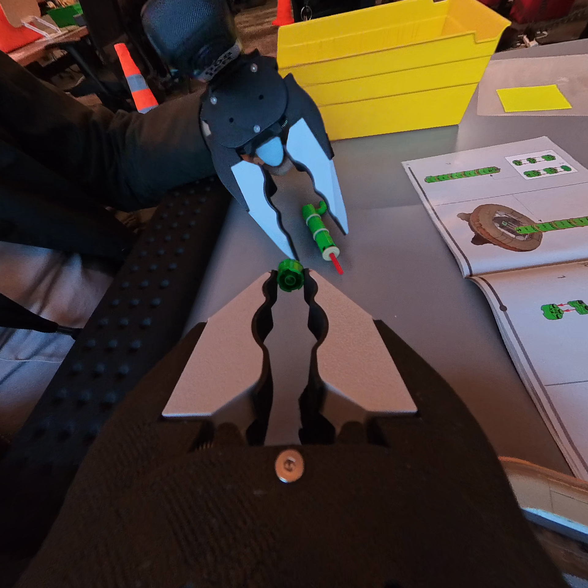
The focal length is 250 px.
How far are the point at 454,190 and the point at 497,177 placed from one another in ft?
0.17

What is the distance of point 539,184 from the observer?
0.27 meters

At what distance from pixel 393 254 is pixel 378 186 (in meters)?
0.11

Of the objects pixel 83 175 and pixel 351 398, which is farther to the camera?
pixel 83 175

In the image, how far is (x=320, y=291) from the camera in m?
0.11

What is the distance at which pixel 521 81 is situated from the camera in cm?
39.8

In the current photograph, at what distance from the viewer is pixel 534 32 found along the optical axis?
6.948 feet

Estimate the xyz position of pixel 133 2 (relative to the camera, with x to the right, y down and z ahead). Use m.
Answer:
(-1.312, -2.382, 2.019)

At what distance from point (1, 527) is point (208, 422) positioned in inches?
8.39

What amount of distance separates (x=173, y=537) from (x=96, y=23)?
2.67 metres

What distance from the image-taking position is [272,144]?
0.735ft

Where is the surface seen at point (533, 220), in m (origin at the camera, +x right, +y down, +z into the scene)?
(0.234, -0.072, 0.242)

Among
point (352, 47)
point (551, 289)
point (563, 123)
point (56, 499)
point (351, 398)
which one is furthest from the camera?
point (352, 47)

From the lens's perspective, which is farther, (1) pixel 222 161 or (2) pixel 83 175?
(2) pixel 83 175

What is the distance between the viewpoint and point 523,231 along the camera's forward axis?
0.770 ft

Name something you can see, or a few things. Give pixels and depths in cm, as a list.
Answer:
- yellow bin [382, 70]: 30.3 cm
- black studded mat [127, 318]: 22.8 cm

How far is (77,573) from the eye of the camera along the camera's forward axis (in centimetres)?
3.8

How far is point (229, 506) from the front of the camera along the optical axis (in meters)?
0.04
